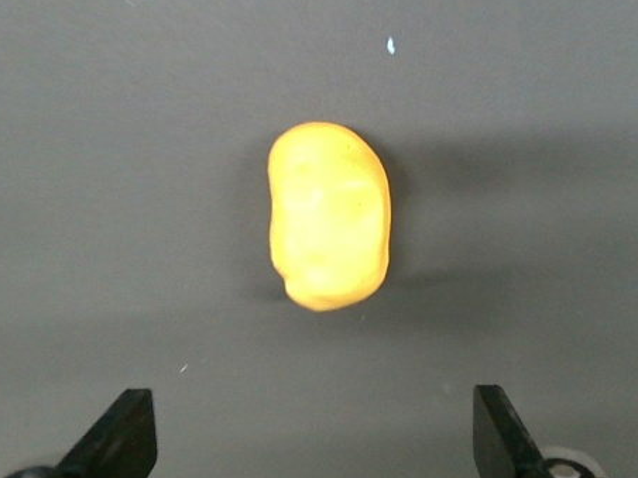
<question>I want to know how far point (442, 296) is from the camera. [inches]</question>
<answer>11 in</answer>
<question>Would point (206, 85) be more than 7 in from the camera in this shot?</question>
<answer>yes</answer>
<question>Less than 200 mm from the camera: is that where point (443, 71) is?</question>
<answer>no</answer>
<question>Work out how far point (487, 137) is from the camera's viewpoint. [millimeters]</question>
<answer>265 mm</answer>
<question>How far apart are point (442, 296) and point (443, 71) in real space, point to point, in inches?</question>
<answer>5 in</answer>
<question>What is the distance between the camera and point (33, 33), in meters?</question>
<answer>0.26 m</answer>
